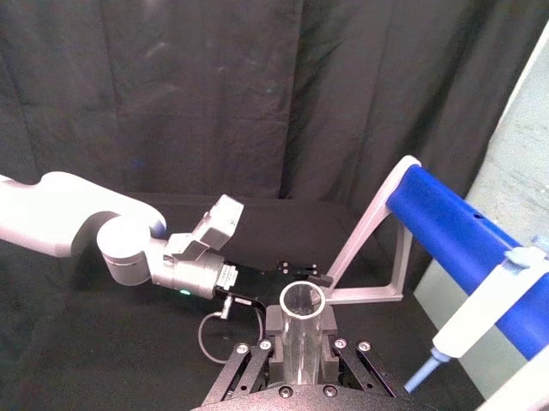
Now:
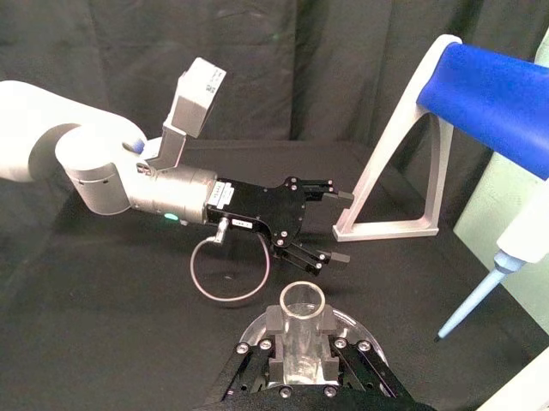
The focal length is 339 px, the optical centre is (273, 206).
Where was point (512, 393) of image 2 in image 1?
out of view
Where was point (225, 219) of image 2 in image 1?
[229, 298]
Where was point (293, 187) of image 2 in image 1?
[285, 271]
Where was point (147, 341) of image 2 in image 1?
[159, 397]
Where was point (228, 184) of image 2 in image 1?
[233, 267]
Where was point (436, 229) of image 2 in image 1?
[400, 296]
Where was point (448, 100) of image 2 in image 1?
[408, 211]
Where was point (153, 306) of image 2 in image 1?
[163, 365]
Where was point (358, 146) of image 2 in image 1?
[339, 207]
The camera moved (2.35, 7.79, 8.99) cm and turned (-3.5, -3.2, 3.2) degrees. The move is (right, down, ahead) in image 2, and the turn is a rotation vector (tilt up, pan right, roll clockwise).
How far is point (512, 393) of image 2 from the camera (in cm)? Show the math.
Match in image 1: out of view, so can't triangulate
Depth ≈ 24.2 cm
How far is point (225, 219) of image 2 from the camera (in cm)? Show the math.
Match in image 1: (229, 298)
Lens distortion: small
Corrected for the turn = (229, 298) rotated by (3.5, 3.2, -3.2) degrees = (253, 277)
Shift in y = 277 - 219 = 58 px
Pixels from centre = 277 - 206 = 71 px
Depth = (focal length × move down - pixels from centre × move ahead) / shift = (339 × 7.79 - 71 × 8.99) / 58 = (2640.81 - 638.29) / 58 = 2002.52 / 58 = 34.5 cm
